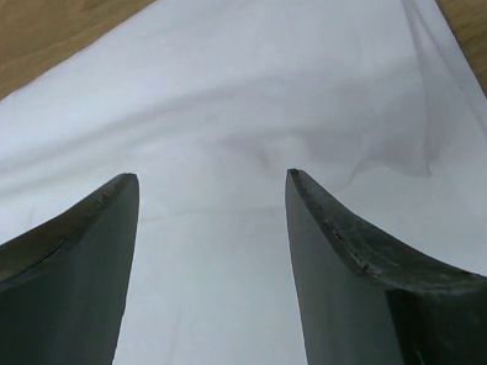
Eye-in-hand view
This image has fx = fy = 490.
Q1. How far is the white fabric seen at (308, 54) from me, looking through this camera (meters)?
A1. 0.219

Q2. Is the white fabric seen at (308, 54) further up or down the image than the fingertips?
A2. up

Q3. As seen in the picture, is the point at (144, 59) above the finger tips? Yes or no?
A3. yes

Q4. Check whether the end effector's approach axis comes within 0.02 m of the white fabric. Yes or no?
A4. no

